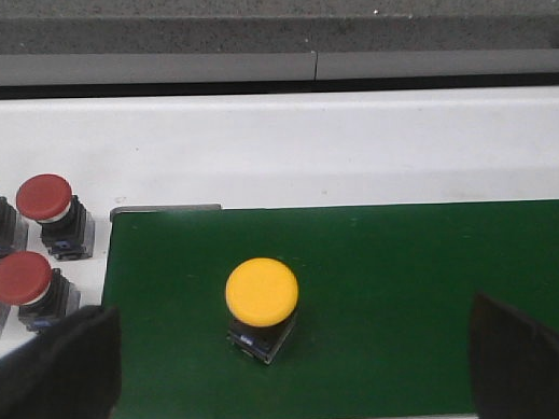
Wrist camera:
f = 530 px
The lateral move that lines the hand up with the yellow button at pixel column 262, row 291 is 1.5 centimetres left.
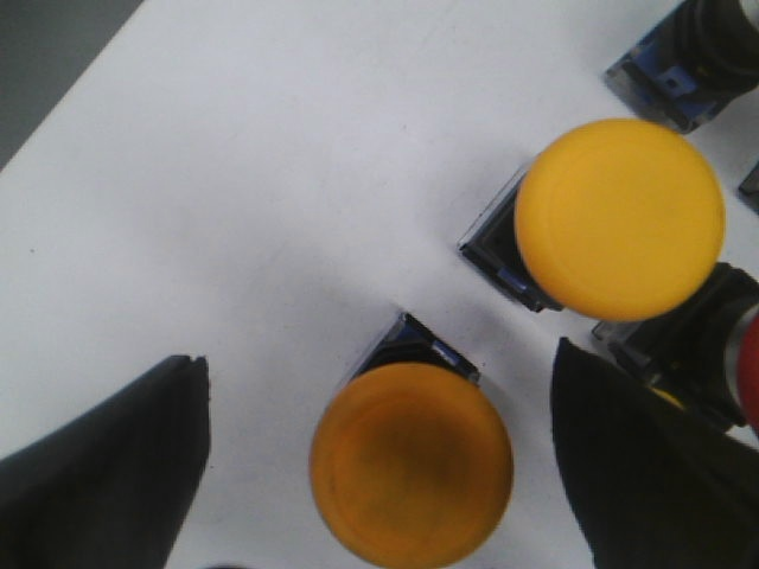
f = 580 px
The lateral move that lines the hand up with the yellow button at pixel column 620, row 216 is 4.5 centimetres right.
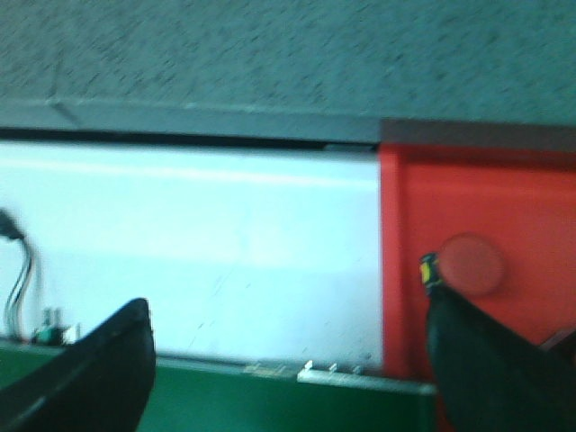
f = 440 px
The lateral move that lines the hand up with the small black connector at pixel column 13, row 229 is 22.7 centimetres left.
